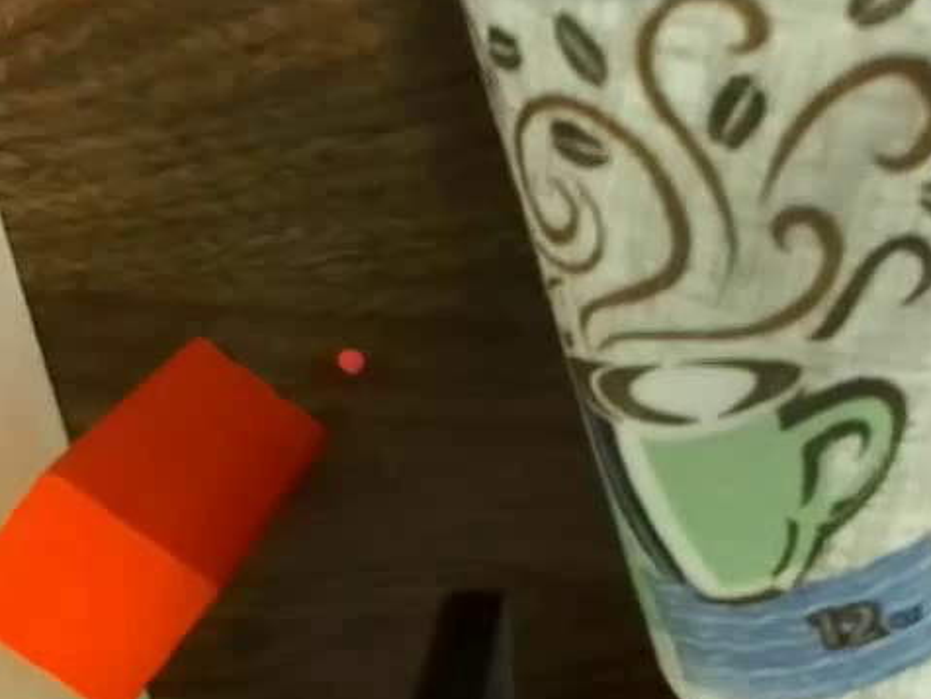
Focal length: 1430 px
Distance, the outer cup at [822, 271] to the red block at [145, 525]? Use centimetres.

The distance is about 10.2 cm.

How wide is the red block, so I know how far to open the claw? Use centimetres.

Approximately 2.8 cm.

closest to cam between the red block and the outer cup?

The outer cup.

